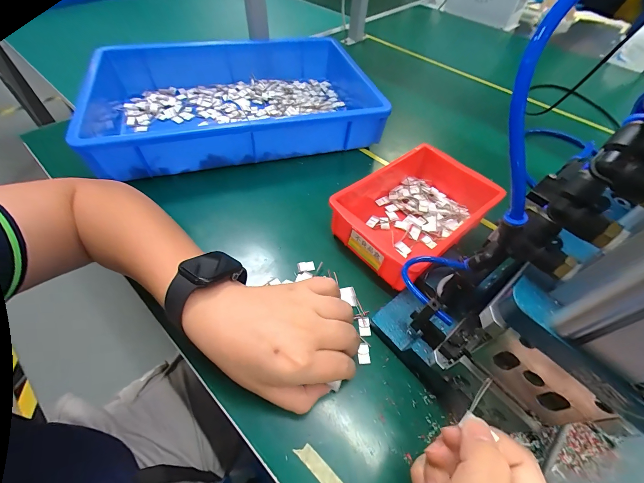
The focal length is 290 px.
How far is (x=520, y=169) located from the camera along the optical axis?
18.6 centimetres

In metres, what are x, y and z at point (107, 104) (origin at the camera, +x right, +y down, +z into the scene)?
(-0.362, -0.232, 0.491)

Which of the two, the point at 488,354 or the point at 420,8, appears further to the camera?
the point at 420,8

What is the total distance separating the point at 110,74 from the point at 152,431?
2.002 feet

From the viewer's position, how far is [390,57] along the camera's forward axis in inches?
29.83

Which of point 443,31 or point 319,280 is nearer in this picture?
point 319,280

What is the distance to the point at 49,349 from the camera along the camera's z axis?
34.49 inches

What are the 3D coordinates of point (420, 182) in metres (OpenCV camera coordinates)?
(0.148, -0.089, 0.437)

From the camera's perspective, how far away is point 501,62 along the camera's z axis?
40.59 inches

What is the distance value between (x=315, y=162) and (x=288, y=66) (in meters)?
0.268

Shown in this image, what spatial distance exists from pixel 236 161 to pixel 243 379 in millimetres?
317

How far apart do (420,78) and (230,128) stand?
597mm

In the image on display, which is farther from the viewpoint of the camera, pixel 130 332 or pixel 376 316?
pixel 130 332

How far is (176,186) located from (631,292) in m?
0.445

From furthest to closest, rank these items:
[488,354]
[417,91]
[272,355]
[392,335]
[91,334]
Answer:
1. [91,334]
2. [417,91]
3. [392,335]
4. [272,355]
5. [488,354]

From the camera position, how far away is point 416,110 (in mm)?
782

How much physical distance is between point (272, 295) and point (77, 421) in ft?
1.246

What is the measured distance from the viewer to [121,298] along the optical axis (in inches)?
37.74

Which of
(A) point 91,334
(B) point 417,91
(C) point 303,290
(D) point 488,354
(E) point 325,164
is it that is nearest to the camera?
(D) point 488,354

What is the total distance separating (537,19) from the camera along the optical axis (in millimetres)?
1009

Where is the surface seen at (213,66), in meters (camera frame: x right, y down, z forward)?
(-0.204, -0.329, 0.546)

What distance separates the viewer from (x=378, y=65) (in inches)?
30.49

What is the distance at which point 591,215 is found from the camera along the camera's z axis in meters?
0.124
